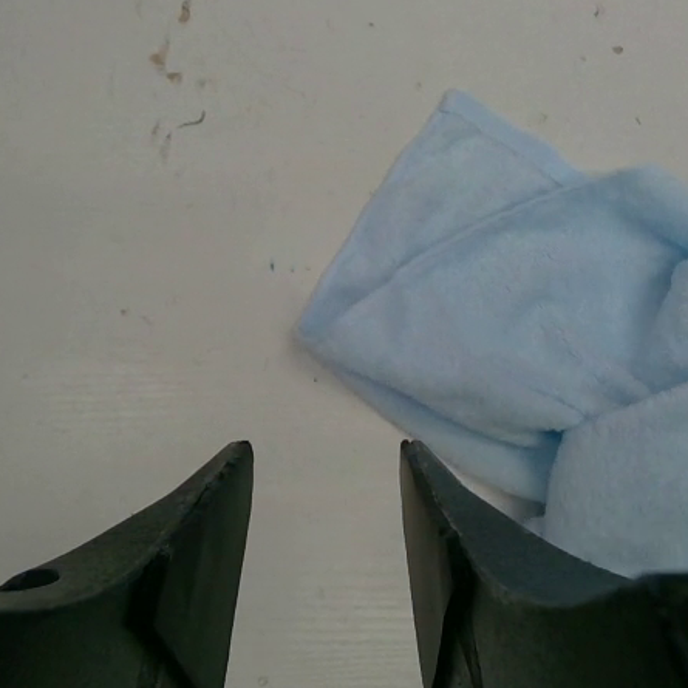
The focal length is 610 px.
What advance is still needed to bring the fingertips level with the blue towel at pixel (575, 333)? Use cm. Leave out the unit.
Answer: 14.1
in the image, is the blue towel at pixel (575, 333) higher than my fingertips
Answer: yes
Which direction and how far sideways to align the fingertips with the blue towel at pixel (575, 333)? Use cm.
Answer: right: 12.5
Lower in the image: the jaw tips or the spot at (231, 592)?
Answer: the spot at (231, 592)
